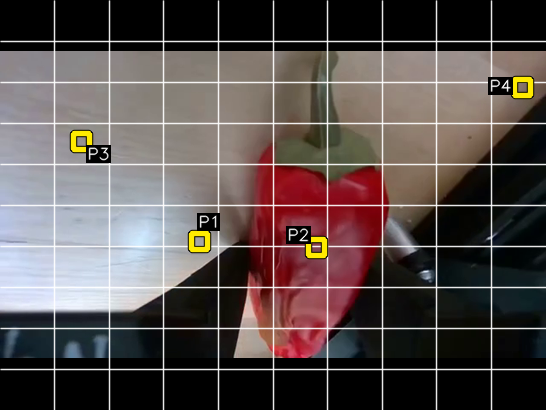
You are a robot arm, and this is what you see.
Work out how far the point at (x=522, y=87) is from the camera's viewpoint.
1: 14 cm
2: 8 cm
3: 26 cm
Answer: 2
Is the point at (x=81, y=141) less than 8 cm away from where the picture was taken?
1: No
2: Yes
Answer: 2
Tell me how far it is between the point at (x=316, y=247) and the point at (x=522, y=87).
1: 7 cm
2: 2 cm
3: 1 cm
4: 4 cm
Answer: 1
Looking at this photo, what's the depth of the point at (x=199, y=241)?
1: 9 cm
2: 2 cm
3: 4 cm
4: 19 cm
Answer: 1
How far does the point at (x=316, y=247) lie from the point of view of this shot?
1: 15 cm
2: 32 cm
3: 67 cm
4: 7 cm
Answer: 4
